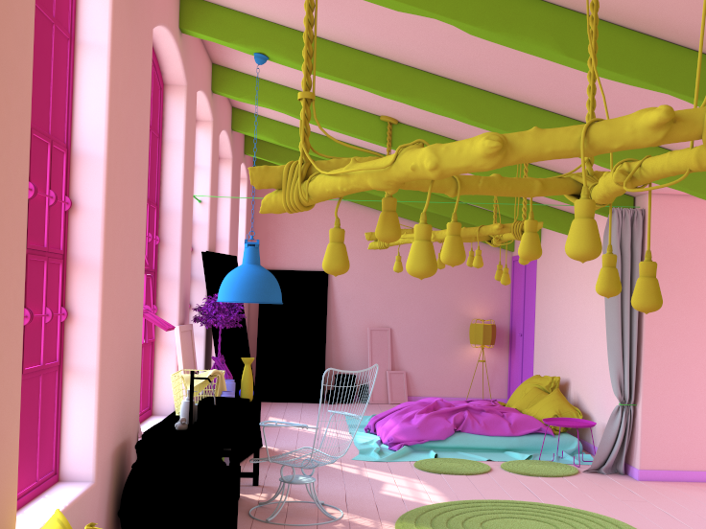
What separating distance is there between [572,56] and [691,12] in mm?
670

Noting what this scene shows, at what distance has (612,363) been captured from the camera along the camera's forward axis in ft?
28.6

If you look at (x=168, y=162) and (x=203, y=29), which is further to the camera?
(x=168, y=162)

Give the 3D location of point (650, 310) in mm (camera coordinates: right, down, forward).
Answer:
(988, 151, 2800)

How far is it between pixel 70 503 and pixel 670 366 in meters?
6.40

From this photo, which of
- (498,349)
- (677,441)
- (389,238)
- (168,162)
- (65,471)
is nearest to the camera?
(389,238)

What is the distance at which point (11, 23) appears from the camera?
3229 millimetres

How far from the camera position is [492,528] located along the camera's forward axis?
634cm

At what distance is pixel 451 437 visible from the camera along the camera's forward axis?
9915 millimetres

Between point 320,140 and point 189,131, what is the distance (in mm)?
3549

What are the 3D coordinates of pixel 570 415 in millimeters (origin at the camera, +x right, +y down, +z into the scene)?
(2613, 1817, 10120)

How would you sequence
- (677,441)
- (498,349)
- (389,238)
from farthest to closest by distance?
(498,349) → (677,441) → (389,238)

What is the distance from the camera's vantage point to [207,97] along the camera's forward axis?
8603 mm

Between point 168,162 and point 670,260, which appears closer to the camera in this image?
point 168,162

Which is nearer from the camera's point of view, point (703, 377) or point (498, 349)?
point (703, 377)

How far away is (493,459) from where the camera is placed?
31.0ft

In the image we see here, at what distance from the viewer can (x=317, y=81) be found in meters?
8.29

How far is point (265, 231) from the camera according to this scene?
14491 millimetres

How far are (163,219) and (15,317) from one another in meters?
3.99

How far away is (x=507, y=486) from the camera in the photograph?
26.5ft

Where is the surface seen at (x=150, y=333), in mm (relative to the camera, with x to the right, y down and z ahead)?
(-1668, 573, 7016)

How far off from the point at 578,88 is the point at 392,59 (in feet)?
5.02

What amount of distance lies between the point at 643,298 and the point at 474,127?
558 cm
